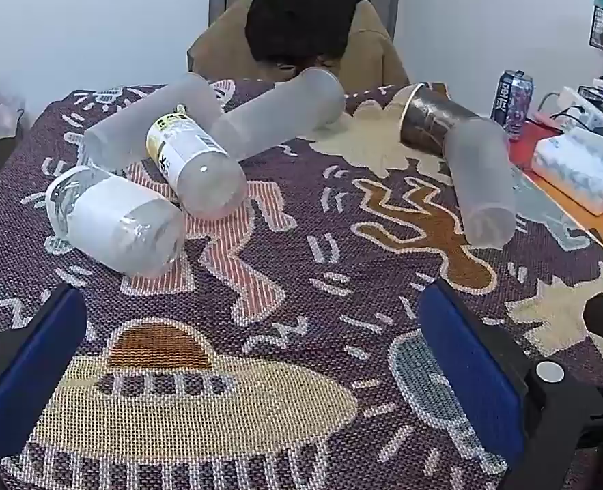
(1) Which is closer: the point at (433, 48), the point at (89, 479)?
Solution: The point at (89, 479) is in front.
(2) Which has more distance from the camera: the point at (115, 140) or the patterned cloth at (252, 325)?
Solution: I'd go with the point at (115, 140).
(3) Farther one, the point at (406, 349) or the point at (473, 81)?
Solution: Looks like the point at (473, 81).
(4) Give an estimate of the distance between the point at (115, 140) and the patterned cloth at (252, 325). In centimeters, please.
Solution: Estimated: 26.4 centimeters.
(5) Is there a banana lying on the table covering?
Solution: No, there is no banana on the table covering.
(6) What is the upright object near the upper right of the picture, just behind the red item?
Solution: It is a dark, colourful drinks can.
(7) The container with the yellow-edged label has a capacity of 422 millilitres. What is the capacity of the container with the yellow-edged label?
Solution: Its capacity is 422 millilitres.
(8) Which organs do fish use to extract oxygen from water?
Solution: Their gills.
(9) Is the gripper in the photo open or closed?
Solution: It is open.
